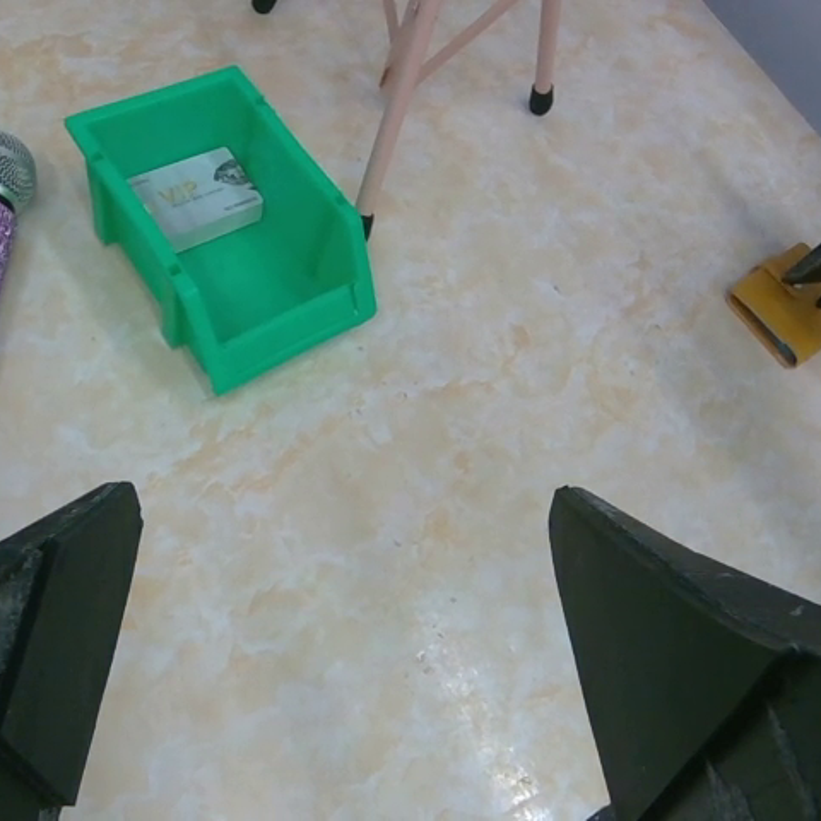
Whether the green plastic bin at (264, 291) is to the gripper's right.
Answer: no
